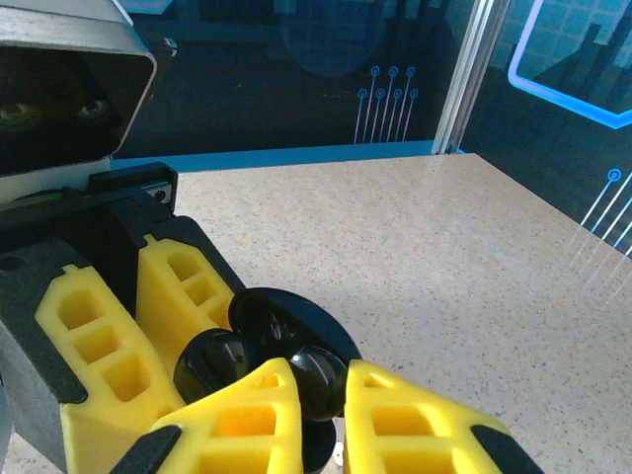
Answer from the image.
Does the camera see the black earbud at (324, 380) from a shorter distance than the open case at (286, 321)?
yep

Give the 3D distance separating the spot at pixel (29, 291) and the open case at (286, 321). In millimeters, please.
67

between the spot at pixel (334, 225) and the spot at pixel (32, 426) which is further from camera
spot at pixel (334, 225)

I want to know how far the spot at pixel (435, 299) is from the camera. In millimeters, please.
419

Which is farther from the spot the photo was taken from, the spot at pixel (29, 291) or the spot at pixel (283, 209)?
spot at pixel (283, 209)

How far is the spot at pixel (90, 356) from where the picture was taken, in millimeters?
100

